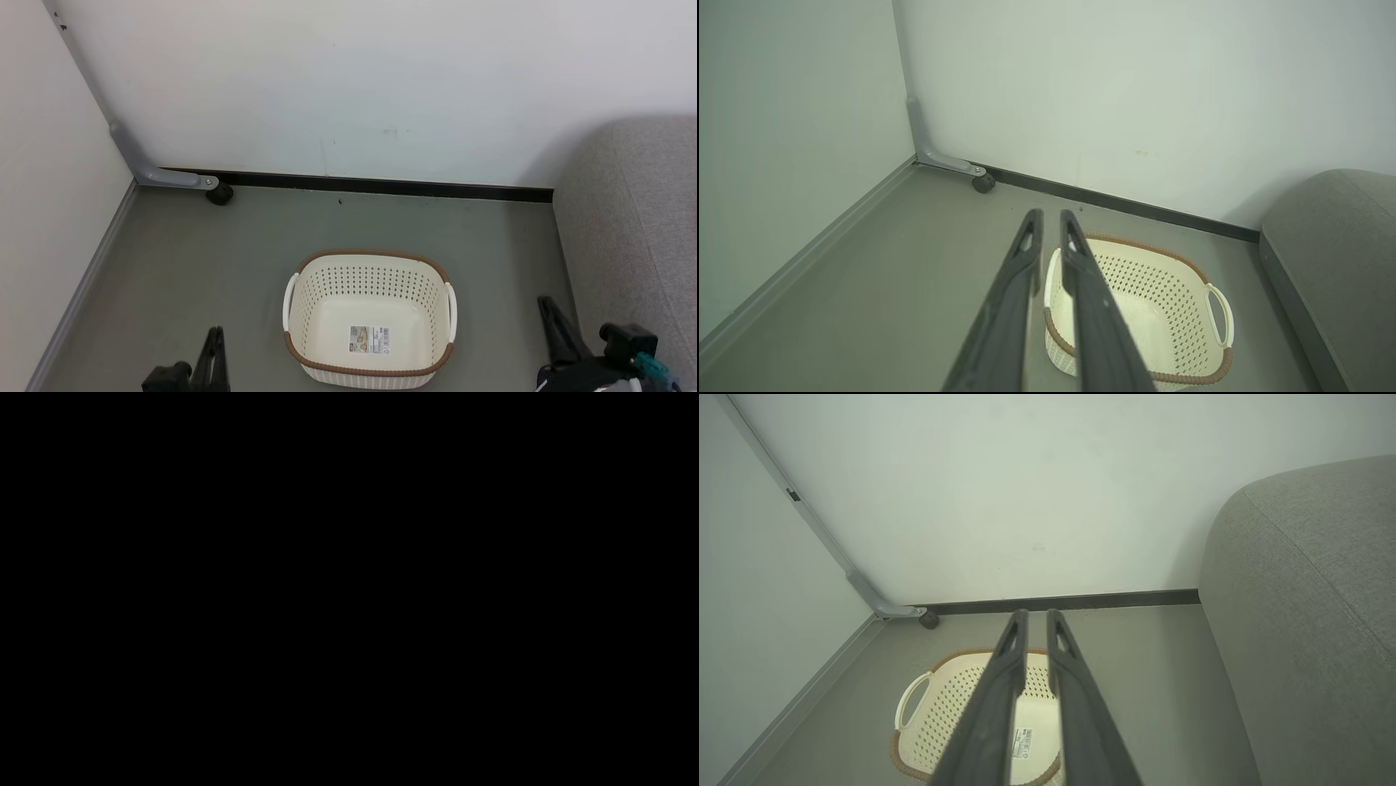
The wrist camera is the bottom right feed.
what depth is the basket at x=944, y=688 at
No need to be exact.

0.55 metres

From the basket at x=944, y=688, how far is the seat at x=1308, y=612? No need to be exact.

0.57 metres

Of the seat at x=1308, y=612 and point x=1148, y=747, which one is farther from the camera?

Point x=1148, y=747

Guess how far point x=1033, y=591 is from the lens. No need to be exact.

0.78 metres

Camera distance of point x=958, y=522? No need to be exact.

0.68 metres

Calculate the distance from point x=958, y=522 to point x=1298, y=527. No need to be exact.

0.65 metres

